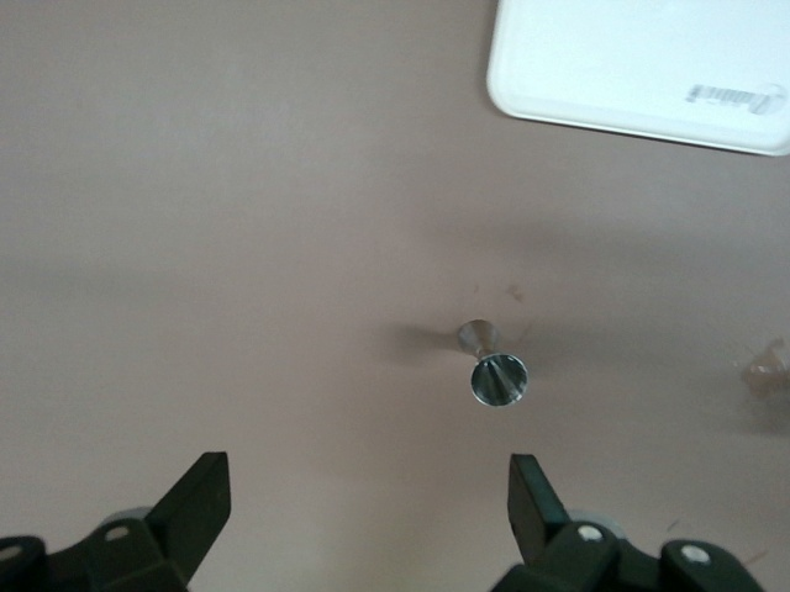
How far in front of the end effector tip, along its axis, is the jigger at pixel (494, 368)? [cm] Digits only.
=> 23.0
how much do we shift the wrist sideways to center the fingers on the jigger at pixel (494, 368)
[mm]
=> right by 88
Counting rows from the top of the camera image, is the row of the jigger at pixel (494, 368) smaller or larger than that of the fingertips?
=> smaller
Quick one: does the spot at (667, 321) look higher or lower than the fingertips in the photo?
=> higher
